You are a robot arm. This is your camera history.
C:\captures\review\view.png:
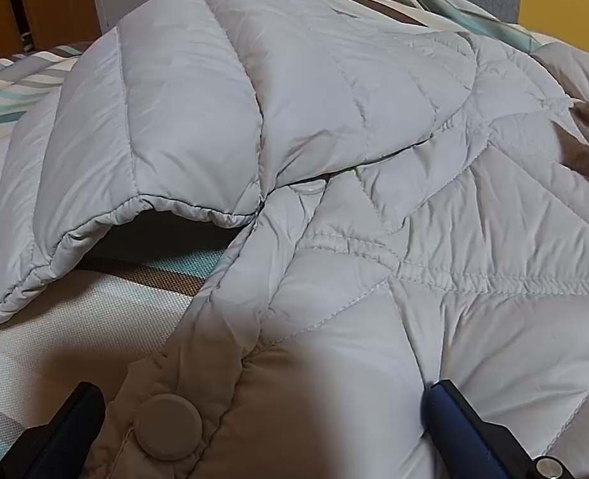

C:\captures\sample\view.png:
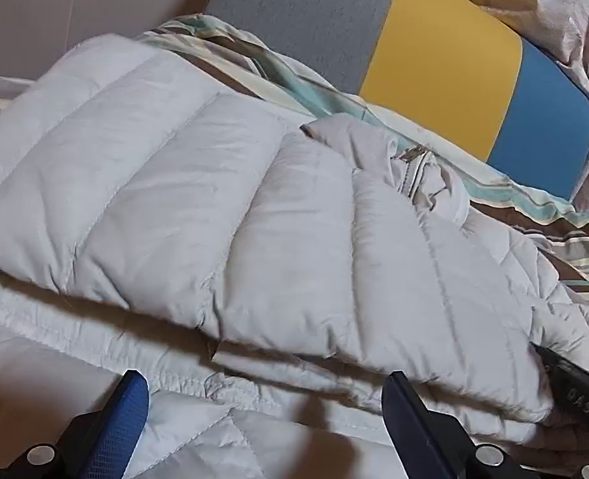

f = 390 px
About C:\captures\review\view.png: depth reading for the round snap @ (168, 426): 8.3 cm
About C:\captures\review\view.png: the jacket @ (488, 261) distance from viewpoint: 12.0 cm
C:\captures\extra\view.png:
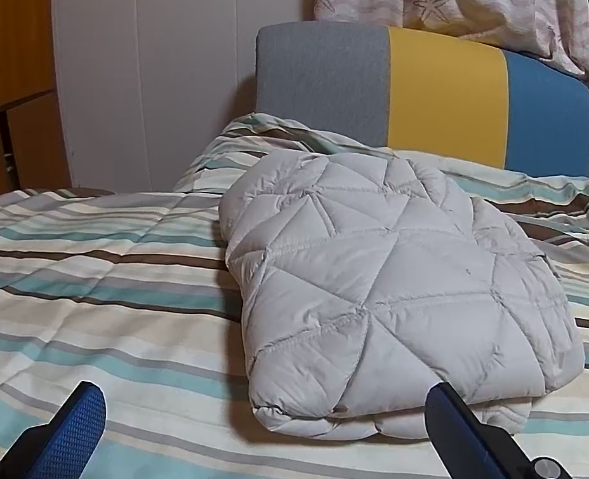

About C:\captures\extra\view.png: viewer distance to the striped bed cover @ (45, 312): 36.6 cm
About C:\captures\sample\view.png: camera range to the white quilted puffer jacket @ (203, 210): 12.7 cm
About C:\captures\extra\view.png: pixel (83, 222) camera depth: 53.3 cm
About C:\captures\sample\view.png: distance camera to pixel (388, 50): 78.7 cm
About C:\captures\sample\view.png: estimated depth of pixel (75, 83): 14.2 cm
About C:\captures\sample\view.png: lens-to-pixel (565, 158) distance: 93.6 cm
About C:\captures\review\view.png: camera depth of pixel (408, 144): 14.4 cm
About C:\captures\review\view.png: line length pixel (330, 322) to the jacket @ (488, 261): 6.0 cm
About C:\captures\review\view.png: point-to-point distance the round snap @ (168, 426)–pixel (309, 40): 14.4 cm
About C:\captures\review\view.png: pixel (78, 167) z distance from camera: 11.0 cm
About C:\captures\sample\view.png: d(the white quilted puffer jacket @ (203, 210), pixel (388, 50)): 81.4 cm
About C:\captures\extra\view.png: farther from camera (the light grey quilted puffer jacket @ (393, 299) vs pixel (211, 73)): pixel (211, 73)
